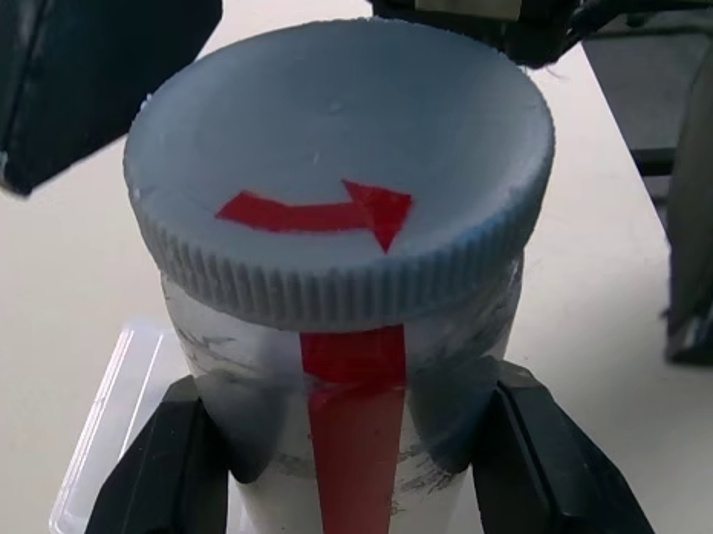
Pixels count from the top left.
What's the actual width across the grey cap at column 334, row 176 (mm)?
~47 mm.
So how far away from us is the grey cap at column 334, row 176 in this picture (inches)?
~2.6 in.
